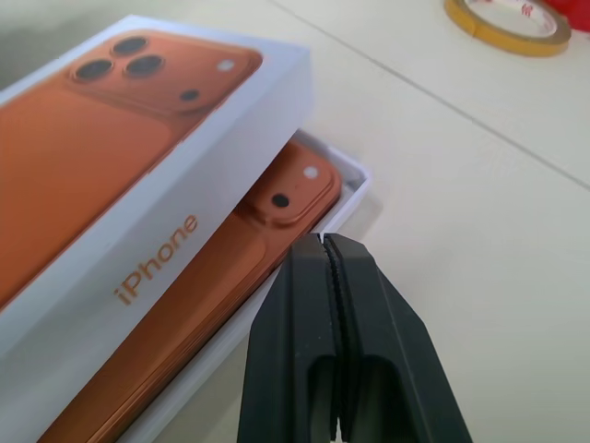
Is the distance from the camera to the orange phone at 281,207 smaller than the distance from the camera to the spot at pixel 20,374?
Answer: nope
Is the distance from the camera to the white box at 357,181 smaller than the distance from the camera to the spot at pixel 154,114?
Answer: nope
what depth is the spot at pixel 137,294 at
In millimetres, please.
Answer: approx. 100 millimetres
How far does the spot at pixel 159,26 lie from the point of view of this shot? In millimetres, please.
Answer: approx. 163 millimetres
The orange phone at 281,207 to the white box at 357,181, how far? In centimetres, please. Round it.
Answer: approx. 5 centimetres
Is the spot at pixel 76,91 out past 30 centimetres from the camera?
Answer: nope
